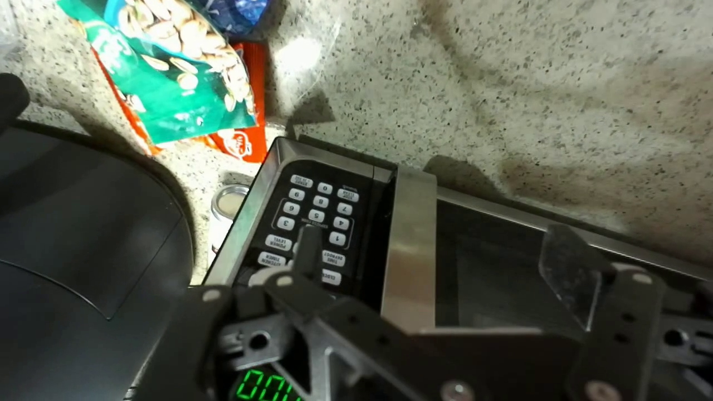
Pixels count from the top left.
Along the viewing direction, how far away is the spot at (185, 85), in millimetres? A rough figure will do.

317

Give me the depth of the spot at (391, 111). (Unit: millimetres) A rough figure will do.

352

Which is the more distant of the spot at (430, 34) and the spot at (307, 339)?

spot at (430, 34)

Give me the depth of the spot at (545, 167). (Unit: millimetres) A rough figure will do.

369

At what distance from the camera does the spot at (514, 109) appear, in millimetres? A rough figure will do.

334

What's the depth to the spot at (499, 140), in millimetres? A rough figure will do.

356

